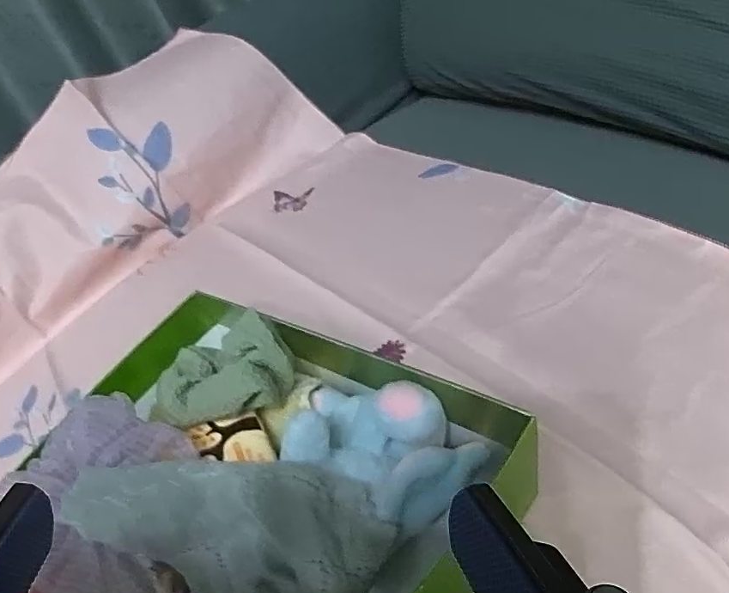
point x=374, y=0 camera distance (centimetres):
76
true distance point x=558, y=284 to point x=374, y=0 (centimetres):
60
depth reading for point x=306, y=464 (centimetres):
21
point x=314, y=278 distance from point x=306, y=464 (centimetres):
28
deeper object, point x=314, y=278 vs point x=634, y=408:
point x=314, y=278
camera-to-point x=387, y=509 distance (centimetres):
22
